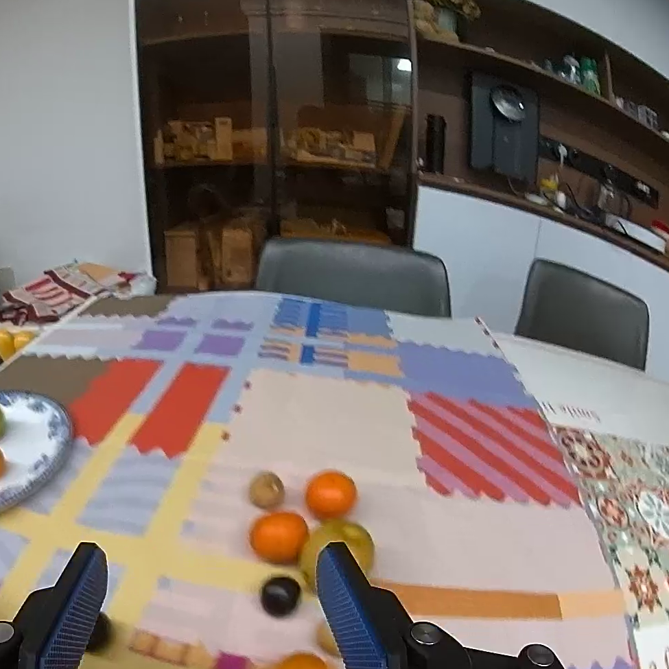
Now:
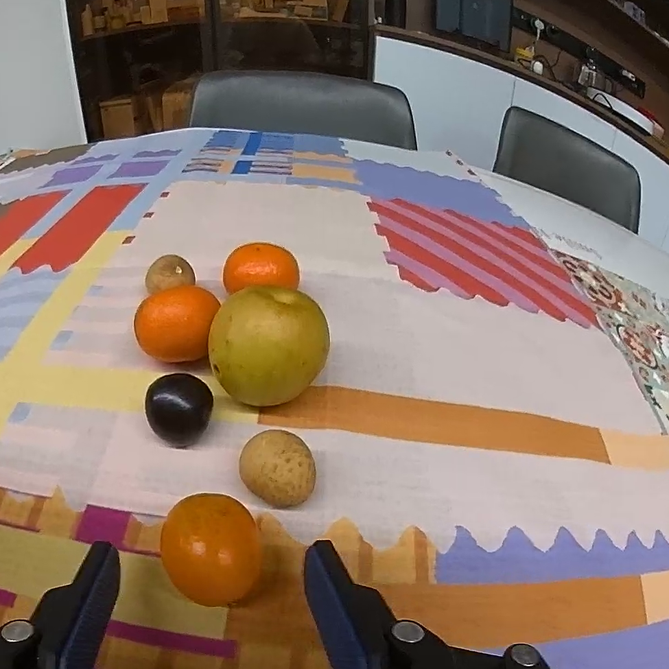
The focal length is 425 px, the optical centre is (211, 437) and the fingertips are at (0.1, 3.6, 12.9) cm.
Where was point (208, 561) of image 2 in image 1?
out of view
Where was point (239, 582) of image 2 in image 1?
out of view
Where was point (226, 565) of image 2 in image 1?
out of view
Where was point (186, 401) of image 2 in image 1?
[286, 594]
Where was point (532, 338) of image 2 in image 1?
[519, 528]
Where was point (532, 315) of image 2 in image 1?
[522, 506]
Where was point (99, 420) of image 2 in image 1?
[223, 595]
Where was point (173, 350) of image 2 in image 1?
[276, 556]
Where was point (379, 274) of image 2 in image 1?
[410, 482]
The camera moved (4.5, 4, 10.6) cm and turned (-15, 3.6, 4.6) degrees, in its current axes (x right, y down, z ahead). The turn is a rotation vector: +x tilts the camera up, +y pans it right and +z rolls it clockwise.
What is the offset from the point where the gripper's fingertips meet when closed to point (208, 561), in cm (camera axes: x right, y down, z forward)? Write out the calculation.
In image 1: out of view, so can't triangulate
Depth ≈ 11.5 cm
Right of the camera = (x − centre x) × depth / focal length = (208 − 211) × 11.5 / 425 = -0.1 cm
Down from the camera = (y − centre y) × depth / focal length = (561 − 437) × 11.5 / 425 = 3.4 cm
From the fingertips = (right, down, depth) − fingertips = (-0.1, 3.4, 11.5) − (0.1, 3.6, 12.9) = (-0.2, -0.2, -1.4) cm
Between the fingers? yes
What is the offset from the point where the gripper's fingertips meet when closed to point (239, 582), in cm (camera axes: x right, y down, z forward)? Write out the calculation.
In image 1: out of view, so can't triangulate
Depth ≈ 11.5 cm
Right of the camera ≈ 0.8 cm
Down from the camera ≈ 4.1 cm
From the fingertips = (right, down, depth) − fingertips = (0.8, 4.1, 11.5) − (0.1, 3.6, 12.9) = (0.7, 0.5, -1.4) cm
Between the fingers? yes
